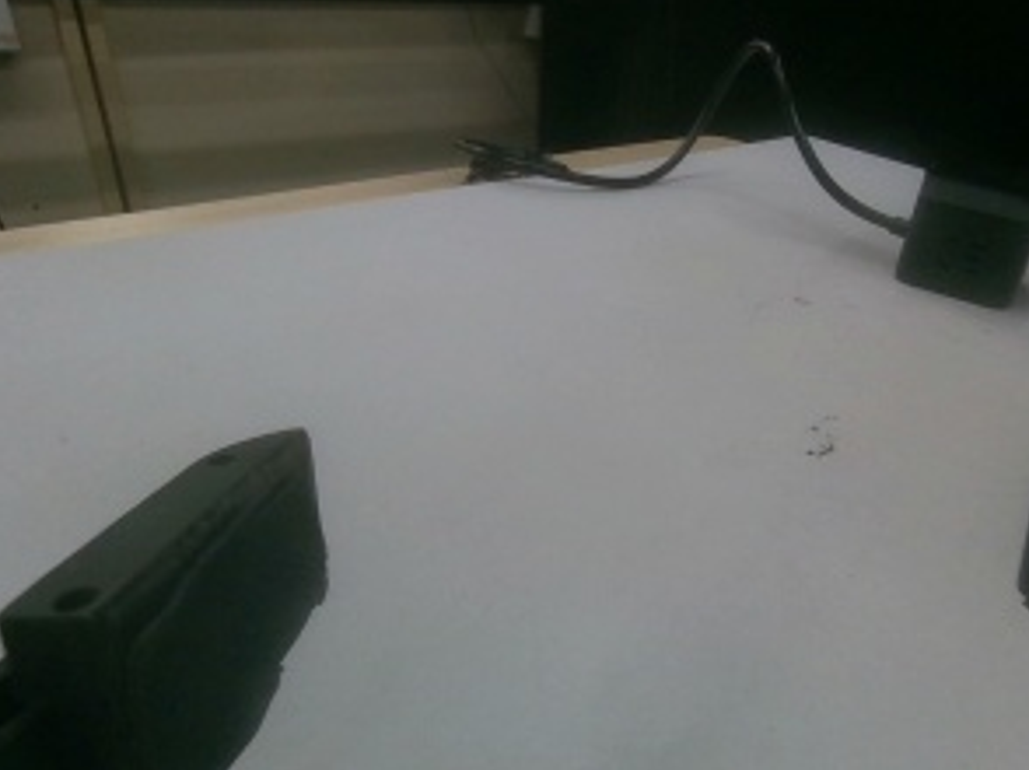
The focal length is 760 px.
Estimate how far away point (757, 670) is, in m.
0.181
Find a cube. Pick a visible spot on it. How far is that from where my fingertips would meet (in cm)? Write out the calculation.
Where the fingertips would meet: pixel (659, 460), depth ≈ 11.4 cm
Cube: pixel (974, 232), depth ≈ 37.0 cm
Forward = object depth − fingertip depth = 37.0 − 11.4 = 25.6 cm
Right of the fingertips ≈ 17.6 cm
Down from the fingertips ≈ -9.4 cm
Total distance = √(forward² + right² + down²) = √(25.6² + 17.6² + (-9.4)²) = 32.5 cm
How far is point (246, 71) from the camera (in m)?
1.316
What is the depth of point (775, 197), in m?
0.508
